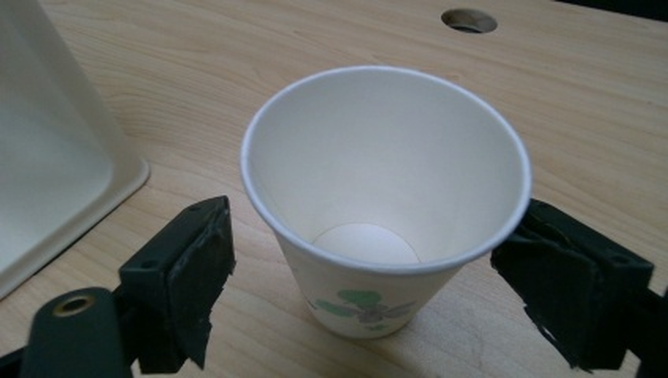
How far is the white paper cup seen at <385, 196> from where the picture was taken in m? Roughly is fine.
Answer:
Around 0.13 meters.
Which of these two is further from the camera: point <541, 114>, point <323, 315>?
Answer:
Point <541, 114>.
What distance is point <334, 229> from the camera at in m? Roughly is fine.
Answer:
Around 0.14 meters.
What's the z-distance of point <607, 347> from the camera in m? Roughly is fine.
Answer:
Around 0.06 meters.
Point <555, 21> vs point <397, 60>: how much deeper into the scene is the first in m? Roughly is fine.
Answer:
Around 0.04 meters.
